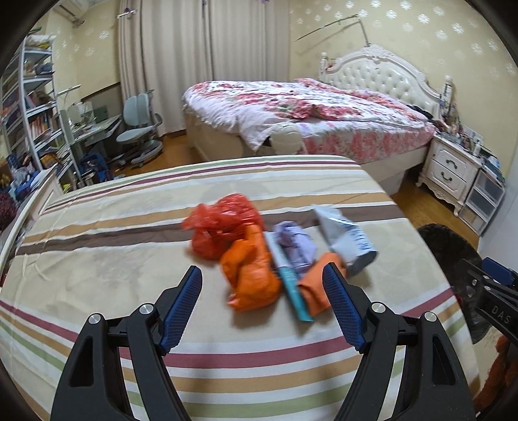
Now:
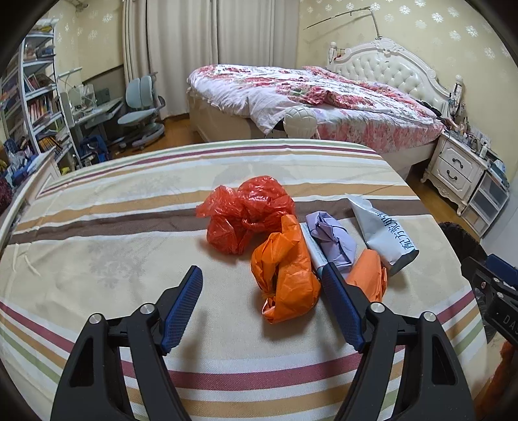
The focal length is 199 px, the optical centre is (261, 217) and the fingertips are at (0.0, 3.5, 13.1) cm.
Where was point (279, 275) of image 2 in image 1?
[240, 273]
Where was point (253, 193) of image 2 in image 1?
[225, 208]
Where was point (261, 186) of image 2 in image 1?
[232, 202]
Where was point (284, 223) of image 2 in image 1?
[248, 232]
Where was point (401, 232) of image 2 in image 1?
[360, 236]
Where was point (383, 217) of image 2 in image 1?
[345, 223]
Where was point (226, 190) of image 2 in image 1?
[204, 207]
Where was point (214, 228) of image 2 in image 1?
[195, 237]
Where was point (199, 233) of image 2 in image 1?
[186, 242]
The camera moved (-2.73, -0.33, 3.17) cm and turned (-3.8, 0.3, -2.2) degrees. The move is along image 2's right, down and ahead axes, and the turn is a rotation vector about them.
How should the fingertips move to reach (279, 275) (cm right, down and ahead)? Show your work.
Same point in image 1: (240, 273)
Lens distortion: small
With the camera's turn undone = (240, 273) rotated by (3.8, -0.3, 2.2) degrees = (237, 258)
Disparity in x = 237 - 279 = -42 px
Pixels from centre = 237 - 261 = -24 px
Depth = (focal length × move right - pixels from centre × move ahead) / disparity = (199 × (-2.73) - (-24) × 3.17) / (-42) = (-543.27 - (-76.08)) / (-42) = -467.19 / (-42) = 11.1 cm
Right of the camera = (x - centre x) × depth / focal length = (279 - 261) × 11.1 / 199 = 1.0 cm
Down from the camera = (y - centre y) × depth / focal length = (275 - 217) × 11.1 / 199 = 3.2 cm
From the fingertips = (right, down, depth) - fingertips = (1.0, 3.2, 11.1) - (0.0, 3.5, 13.1) = (1.0, -0.3, -2.0) cm
Is that point where the fingertips would close? yes
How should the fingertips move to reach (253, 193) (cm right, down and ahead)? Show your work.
Same point in image 1: (225, 208)
Lens distortion: small
With the camera's turn undone = (225, 208) rotated by (3.8, -0.3, 2.2) degrees = (224, 193)
Disparity in x = 224 - 253 = -29 px
Pixels from centre = 224 - 261 = -37 px
Depth = (focal length × move right - pixels from centre × move ahead) / disparity = (199 × (-2.73) - (-37) × 3.17) / (-29) = (-543.27 - (-117.29)) / (-29) = -425.98 / (-29) = 14.7 cm
Right of the camera = (x - centre x) × depth / focal length = (253 - 261) × 14.7 / 199 = -0.6 cm
Down from the camera = (y - centre y) × depth / focal length = (193 - 217) × 14.7 / 199 = -1.8 cm
From the fingertips = (right, down, depth) - fingertips = (-0.6, -1.8, 14.7) - (0.0, 3.5, 13.1) = (-0.6, -5.3, 1.6) cm
Is that point where the fingertips would close? no
